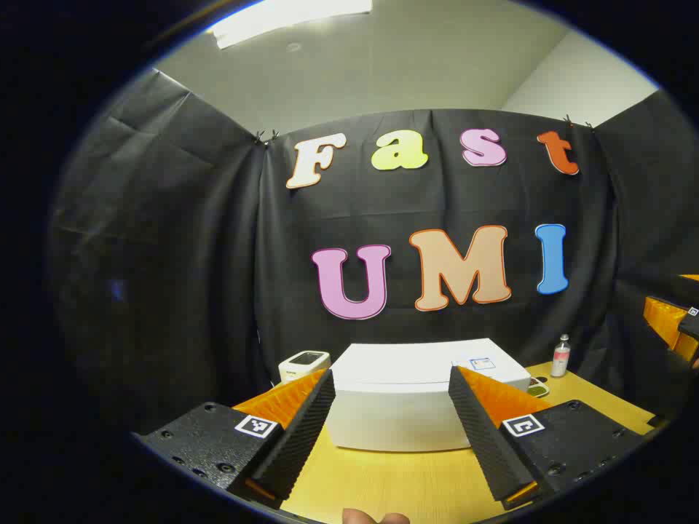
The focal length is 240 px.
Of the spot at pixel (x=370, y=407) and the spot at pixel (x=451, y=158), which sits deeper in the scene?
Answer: The spot at pixel (x=451, y=158).
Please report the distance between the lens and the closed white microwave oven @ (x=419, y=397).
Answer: About 30.4 cm.
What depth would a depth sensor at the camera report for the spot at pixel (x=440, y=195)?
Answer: About 74.8 cm.
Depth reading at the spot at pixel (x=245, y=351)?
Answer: About 79.4 cm.
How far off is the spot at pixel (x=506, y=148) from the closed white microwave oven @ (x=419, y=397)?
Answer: About 102.4 cm.
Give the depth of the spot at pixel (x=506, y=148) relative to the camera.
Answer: About 68.8 cm.
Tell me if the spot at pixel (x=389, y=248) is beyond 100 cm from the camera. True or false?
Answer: False.
